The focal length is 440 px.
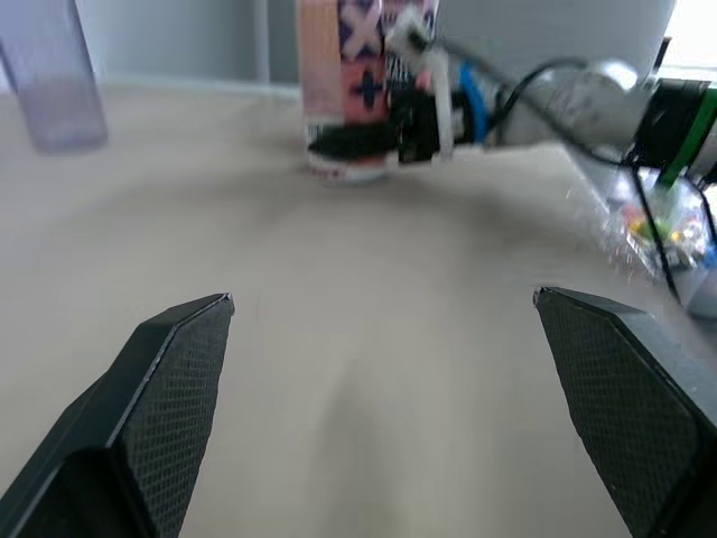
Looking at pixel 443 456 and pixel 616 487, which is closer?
pixel 616 487

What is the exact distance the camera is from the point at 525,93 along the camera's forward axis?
11.93 inches

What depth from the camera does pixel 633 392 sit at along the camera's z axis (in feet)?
0.219

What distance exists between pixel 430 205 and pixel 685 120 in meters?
0.168

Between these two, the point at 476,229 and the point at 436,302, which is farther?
the point at 476,229

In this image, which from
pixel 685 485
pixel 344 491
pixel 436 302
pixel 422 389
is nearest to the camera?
pixel 685 485

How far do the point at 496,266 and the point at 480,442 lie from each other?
0.369 feet

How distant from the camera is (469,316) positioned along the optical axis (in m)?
0.192

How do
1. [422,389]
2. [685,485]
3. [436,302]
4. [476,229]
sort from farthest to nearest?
[476,229] > [436,302] > [422,389] > [685,485]

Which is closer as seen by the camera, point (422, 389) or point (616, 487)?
point (616, 487)

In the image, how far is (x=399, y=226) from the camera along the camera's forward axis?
259 mm

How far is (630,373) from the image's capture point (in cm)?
6.8

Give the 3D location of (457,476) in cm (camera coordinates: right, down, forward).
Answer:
(2.9, 6.1, 12.8)

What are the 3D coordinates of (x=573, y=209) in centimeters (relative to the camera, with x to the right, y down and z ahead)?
(14.1, -4.0, 29.0)

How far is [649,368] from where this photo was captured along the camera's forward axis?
0.064 m

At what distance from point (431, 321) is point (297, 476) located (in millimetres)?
88

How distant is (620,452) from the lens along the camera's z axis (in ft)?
0.229

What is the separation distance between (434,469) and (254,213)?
186mm

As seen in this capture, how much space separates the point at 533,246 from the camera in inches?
9.89

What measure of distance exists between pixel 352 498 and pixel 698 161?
30.1 centimetres

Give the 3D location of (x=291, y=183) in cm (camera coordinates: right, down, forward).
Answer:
(-4.8, -6.1, 31.1)

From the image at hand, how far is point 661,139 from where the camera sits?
282 mm

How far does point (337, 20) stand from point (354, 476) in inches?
10.50
